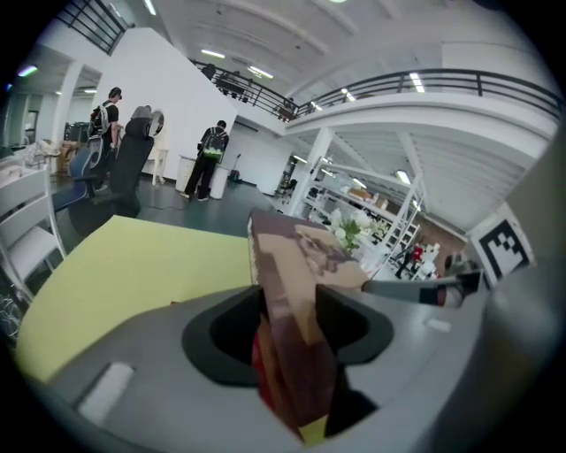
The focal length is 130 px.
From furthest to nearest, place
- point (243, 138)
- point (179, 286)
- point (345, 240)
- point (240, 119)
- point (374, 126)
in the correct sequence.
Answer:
point (243, 138)
point (240, 119)
point (374, 126)
point (345, 240)
point (179, 286)

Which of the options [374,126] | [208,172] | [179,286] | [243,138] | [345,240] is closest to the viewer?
[179,286]

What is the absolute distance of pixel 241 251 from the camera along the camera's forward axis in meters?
0.481

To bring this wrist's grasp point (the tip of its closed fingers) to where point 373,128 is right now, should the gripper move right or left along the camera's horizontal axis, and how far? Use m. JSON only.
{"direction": "right", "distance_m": 1.422}

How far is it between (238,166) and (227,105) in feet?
10.270

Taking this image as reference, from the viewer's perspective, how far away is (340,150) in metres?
3.723

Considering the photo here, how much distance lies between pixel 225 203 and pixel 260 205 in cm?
105.9

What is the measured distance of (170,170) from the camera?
7.832ft

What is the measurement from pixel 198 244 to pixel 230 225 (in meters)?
1.756

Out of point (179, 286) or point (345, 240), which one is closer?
point (179, 286)

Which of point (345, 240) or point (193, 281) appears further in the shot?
point (345, 240)

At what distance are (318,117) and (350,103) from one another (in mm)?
972

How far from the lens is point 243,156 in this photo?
16.917 ft

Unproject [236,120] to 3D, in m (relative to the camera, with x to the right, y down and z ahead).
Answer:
(-1.759, -3.652, 4.087)

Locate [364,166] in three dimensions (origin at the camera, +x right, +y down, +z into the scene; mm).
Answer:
(2716, -1792, 3928)

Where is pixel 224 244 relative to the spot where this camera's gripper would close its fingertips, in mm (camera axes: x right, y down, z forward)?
(-235, 40, 362)

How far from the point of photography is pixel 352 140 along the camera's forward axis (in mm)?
2959

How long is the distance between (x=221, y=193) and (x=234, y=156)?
3.119 meters

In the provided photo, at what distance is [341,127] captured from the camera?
2.173 m

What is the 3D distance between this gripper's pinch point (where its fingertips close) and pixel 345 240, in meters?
0.419

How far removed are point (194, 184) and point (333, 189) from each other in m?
2.540

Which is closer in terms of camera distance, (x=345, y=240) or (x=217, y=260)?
(x=217, y=260)

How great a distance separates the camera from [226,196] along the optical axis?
10.417 ft

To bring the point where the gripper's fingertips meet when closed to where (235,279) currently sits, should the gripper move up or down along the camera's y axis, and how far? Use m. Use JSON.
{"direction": "down", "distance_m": 0.121}

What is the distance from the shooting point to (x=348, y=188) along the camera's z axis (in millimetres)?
1910

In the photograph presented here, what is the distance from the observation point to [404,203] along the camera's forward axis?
116.5 centimetres

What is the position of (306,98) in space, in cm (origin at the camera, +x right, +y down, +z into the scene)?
(117.8, -647.5, 559.9)
